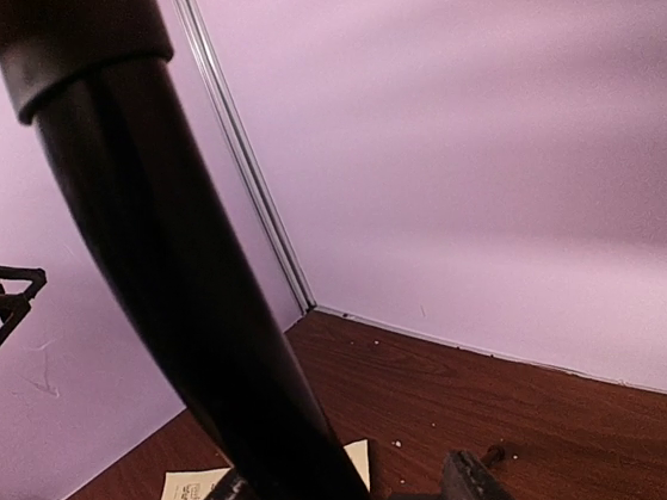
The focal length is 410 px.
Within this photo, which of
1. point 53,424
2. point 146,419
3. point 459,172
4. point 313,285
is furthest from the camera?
point 313,285

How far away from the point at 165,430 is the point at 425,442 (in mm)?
428

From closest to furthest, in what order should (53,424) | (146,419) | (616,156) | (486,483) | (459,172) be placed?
(486,483) → (616,156) → (459,172) → (53,424) → (146,419)

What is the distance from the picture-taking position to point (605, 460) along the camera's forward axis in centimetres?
29.8

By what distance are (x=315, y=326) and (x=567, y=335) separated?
1.473ft

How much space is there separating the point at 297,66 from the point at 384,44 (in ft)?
0.534

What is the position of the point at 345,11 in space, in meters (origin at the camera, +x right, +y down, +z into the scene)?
(0.012, -0.284, 0.426)

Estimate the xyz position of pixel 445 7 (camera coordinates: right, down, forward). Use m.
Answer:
(0.108, -0.238, 0.339)

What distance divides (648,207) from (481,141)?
18.2cm

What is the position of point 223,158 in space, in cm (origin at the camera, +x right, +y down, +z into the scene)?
(-20.4, -17.0, 72.4)

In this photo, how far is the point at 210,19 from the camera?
0.624 meters

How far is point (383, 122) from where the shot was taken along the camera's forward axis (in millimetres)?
475

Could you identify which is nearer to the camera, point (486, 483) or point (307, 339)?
point (486, 483)

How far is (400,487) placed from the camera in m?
0.375

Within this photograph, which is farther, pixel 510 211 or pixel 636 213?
pixel 510 211

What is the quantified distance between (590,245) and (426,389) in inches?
10.81

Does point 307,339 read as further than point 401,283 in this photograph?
Yes

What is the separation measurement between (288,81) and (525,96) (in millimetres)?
356

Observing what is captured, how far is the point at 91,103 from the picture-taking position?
0.132 ft

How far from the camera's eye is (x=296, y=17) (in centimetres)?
48.5

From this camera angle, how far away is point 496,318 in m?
0.487

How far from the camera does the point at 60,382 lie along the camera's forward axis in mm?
548

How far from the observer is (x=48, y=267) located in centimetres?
53.3
